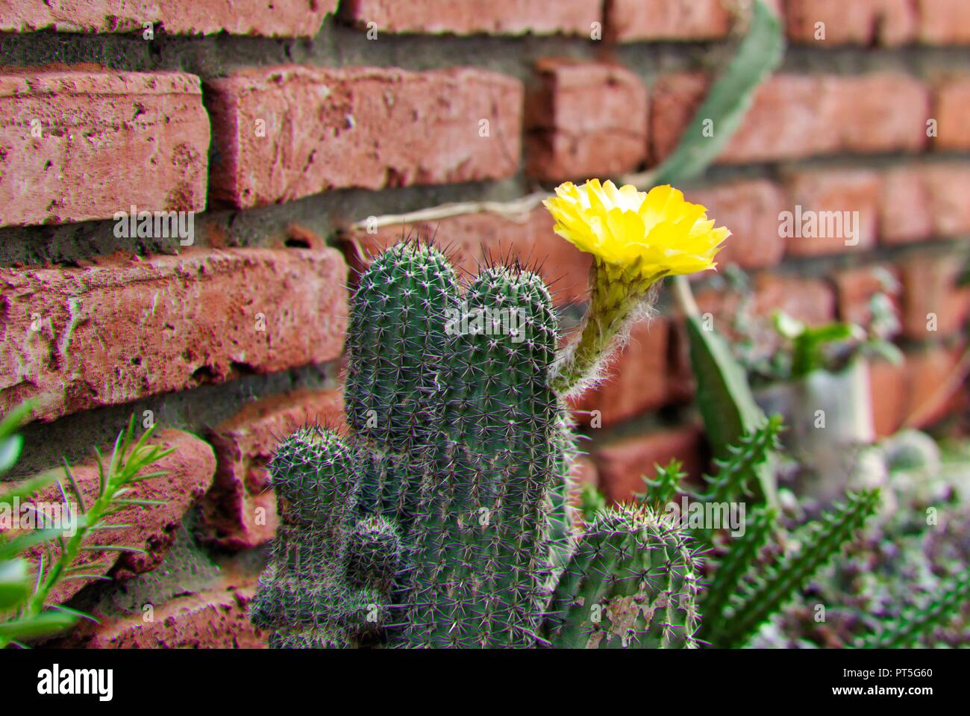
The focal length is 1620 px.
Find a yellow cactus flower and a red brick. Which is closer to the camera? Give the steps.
Yellow cactus flower: pixel (627, 259), depth ≈ 71.7 cm
Red brick: pixel (358, 129), depth ≈ 93.0 cm
Compare the depths: 71.7 < 93.0
Closer: yellow cactus flower
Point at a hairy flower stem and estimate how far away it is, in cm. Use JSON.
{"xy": [604, 323], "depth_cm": 74.6}
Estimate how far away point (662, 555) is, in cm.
73.3
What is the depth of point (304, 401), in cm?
92.7
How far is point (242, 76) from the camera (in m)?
0.857
